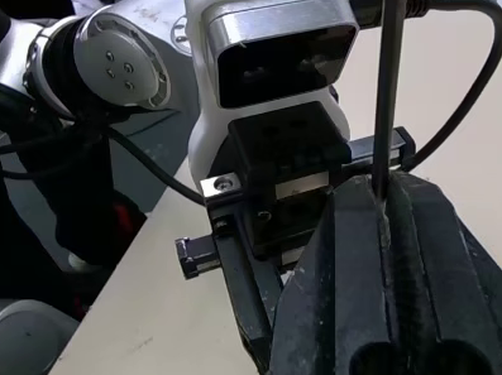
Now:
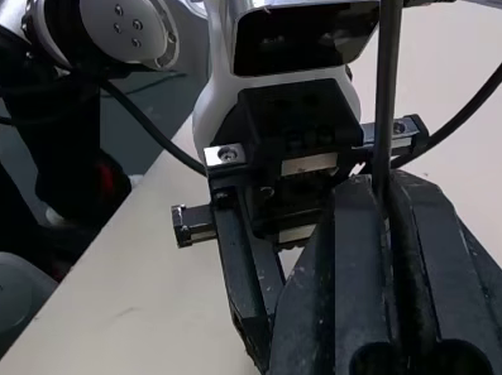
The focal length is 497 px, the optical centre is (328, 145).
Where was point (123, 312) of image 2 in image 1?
[140, 347]
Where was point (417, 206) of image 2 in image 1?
on the gripper
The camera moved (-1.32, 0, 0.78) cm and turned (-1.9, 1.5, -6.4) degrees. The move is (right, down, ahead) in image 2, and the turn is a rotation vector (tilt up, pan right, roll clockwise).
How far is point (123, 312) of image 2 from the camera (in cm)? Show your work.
In image 1: (140, 347)
Lens distortion: small
Corrected for the turn = (140, 347) rotated by (1.9, -1.5, 6.4) degrees = (107, 307)
Parallax in x = 107 - 123 = -16 px
Pixels from centre = 107 - 328 = -221 px
Depth = (focal length · move right - pixels from centre · move ahead) / parallax = (497 · (-1.32) - (-221) · 0.78) / (-16) = (-656.04 - (-172.38)) / (-16) = -483.66 / (-16) = 30.2 cm
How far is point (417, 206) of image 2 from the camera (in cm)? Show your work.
In image 1: it moves with the camera, so can't triangulate
Depth ≈ 7.7 cm
